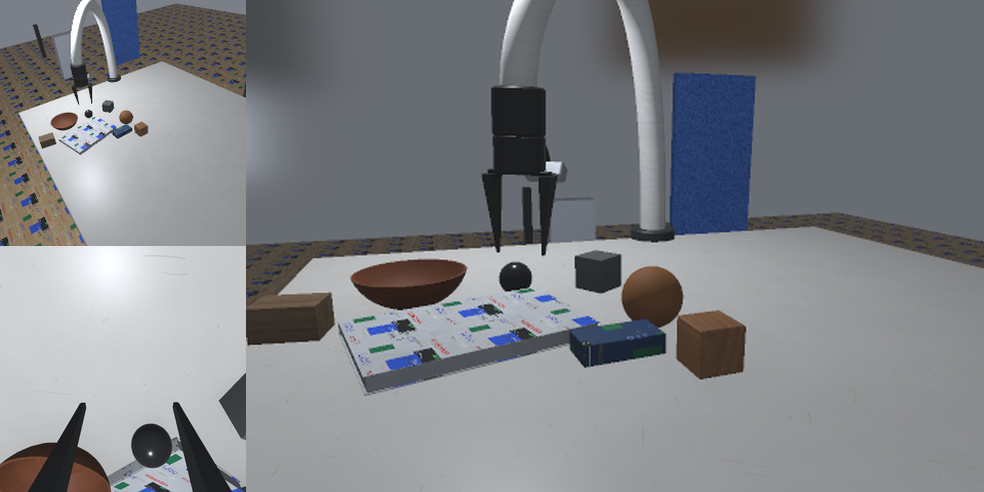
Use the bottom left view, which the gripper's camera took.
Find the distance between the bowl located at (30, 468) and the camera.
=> 24 cm.
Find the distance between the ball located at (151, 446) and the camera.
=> 16 cm.
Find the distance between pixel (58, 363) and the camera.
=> 16 cm.
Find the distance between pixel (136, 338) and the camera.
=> 14 cm.
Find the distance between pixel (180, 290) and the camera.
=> 12 cm.
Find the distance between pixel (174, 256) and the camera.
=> 11 cm.
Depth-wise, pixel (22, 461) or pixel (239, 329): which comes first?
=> Pixel (239, 329).
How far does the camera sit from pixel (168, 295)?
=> 12 cm.
